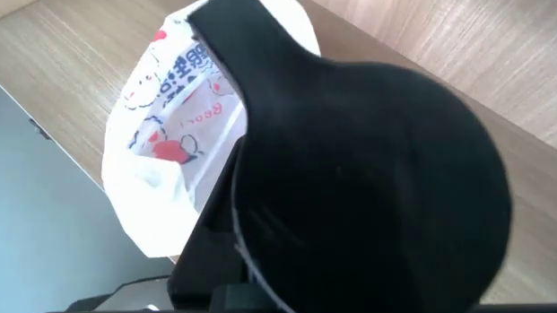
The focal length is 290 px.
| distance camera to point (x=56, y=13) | 20.1 inches |
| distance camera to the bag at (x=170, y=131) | 15.3 inches |
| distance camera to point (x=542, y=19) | 14.1 inches |
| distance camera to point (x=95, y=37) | 19.3 inches |
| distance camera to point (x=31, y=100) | 16.7 inches |
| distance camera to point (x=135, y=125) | 12.2 inches |
